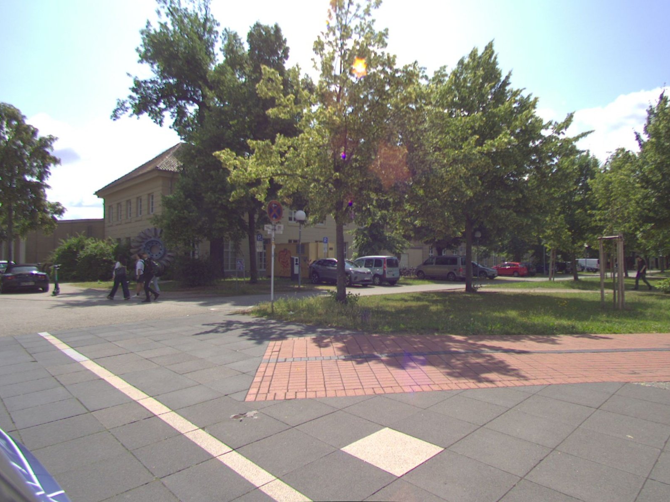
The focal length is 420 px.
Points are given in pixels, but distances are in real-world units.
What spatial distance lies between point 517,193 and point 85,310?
1457 centimetres

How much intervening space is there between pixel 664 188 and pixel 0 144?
3045 cm

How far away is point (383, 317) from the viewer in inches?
403

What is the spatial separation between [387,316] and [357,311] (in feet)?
3.01

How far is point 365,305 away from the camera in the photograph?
13123 millimetres

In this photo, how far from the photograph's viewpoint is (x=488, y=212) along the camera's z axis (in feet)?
50.1

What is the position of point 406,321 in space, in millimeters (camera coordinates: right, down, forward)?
(1673, 1587, 9605)

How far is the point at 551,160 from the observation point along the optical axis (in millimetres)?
14939

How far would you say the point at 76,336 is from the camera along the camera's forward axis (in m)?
8.41

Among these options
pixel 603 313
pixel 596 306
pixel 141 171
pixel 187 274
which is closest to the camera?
pixel 603 313

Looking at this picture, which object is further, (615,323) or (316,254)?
(316,254)

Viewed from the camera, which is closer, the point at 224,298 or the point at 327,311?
the point at 327,311

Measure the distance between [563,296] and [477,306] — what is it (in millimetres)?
6901

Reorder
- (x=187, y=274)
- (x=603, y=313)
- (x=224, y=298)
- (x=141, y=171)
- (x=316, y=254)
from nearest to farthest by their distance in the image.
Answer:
(x=603, y=313) < (x=224, y=298) < (x=187, y=274) < (x=316, y=254) < (x=141, y=171)

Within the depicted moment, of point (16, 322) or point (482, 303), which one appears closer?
point (16, 322)

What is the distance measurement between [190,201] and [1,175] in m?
9.56

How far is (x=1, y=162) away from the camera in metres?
21.8

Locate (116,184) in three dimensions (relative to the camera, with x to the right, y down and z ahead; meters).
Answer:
(-20.12, -6.03, 39.58)

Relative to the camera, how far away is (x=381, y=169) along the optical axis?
11706mm

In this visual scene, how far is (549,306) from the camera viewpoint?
12591 mm

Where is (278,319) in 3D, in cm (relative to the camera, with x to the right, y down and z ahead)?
(-129, 154, 974)

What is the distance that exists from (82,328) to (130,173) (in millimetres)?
35419

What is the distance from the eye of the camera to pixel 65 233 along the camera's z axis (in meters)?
39.6
